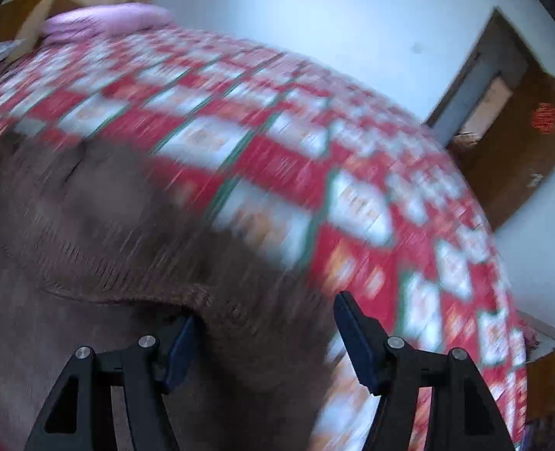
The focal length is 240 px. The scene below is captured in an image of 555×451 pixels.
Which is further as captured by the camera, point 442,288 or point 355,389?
point 442,288

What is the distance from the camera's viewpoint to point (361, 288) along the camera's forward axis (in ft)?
0.665

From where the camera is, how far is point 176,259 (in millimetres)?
154

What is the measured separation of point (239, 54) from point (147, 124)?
20.77 inches

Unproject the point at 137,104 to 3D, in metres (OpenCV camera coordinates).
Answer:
(-0.207, -0.184, 0.276)

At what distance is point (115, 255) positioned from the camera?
5.35 inches

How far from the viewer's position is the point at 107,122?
0.236m

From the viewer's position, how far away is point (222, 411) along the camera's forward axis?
0.103 metres

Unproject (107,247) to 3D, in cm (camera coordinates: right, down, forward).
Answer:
(-12.1, 1.5, 13.6)

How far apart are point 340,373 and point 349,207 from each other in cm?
17.5

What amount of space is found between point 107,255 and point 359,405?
8.55 inches

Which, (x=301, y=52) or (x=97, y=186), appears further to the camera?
(x=301, y=52)

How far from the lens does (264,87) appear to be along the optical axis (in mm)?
428

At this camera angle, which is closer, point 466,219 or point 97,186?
point 97,186

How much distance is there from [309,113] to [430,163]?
364 mm

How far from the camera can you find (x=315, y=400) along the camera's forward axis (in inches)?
5.02

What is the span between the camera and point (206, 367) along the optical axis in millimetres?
116
